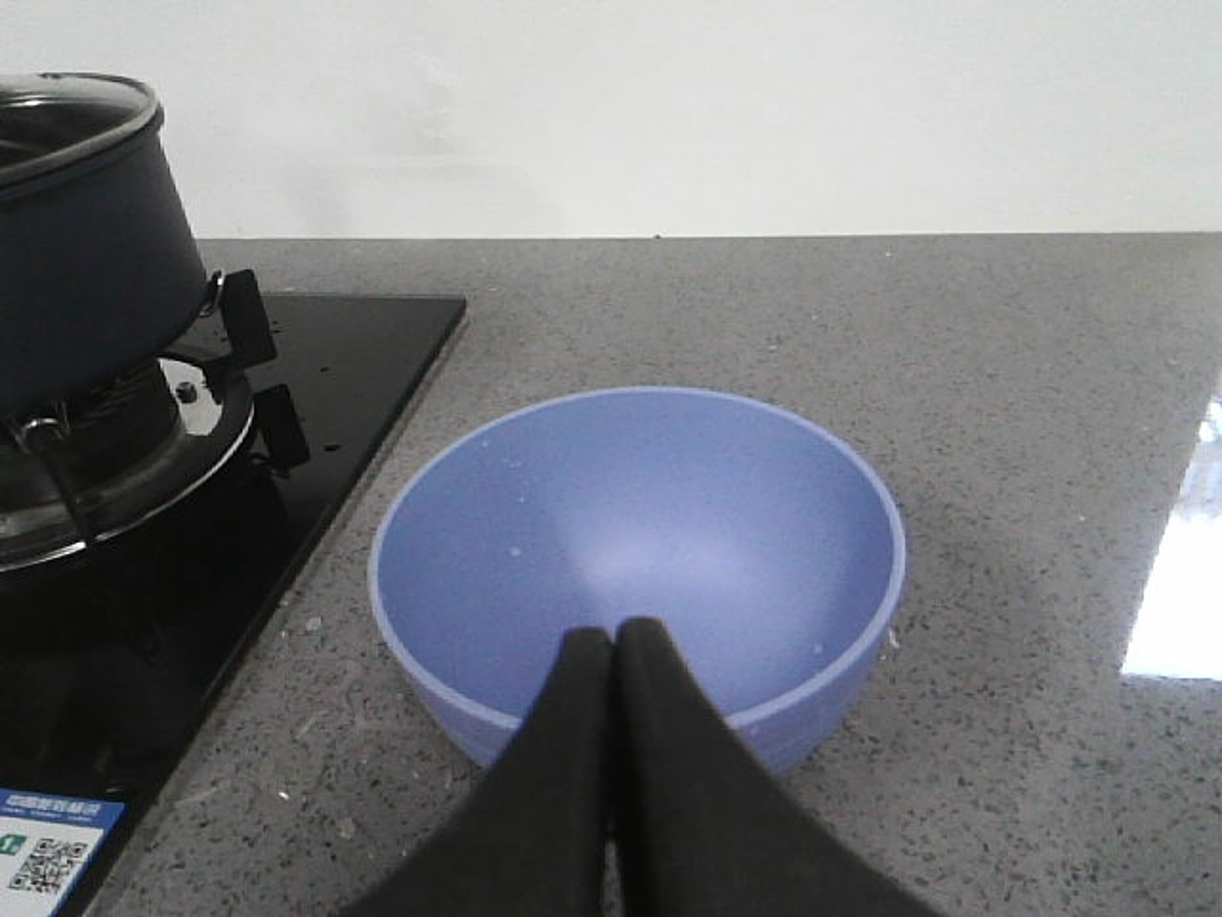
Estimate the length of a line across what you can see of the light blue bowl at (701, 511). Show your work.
True size ≈ 14.1 cm
Edges: (371, 570), (899, 584)
Apparent size = √((899 - 371)² + (584 - 570)²) = 528 px
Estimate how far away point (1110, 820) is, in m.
0.260
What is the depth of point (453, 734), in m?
0.236
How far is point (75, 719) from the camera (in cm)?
31.0
